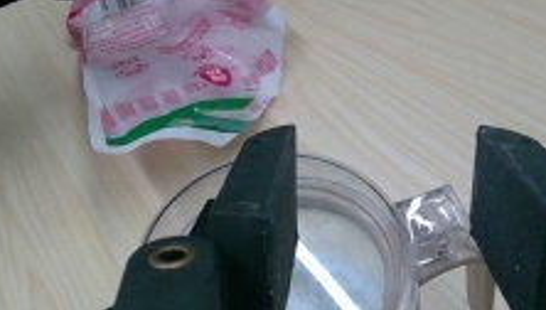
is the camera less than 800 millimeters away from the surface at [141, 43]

yes

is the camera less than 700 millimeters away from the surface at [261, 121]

yes

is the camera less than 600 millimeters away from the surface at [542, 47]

yes

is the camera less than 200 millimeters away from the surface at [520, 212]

yes

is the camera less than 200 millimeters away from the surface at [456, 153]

no

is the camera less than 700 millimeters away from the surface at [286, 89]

yes

